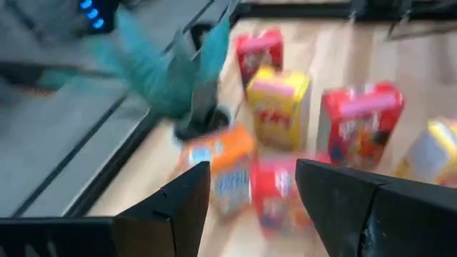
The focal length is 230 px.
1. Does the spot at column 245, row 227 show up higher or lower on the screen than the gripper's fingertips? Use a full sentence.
In the photo, the spot at column 245, row 227 appears lower than the gripper's fingertips.
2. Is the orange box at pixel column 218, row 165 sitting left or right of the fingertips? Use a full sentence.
With the gripper as reference, the orange box at pixel column 218, row 165 sits to the left.
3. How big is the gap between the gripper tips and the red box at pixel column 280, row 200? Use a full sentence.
The red box at pixel column 280, row 200 is located 0.120 m from the end effector's fingertips.
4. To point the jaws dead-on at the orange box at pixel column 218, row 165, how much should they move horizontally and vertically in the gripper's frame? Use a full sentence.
The alignment correction needed for the orange box at pixel column 218, row 165 in the gripper's own frame is 0.024 m to the left and 0.061 m down.
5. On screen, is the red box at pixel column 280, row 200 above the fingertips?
No.
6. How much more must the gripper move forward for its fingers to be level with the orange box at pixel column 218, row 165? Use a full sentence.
Moving straight along its axis, the tool tip reaches the level of the orange box at pixel column 218, row 165 after 0.116 m.
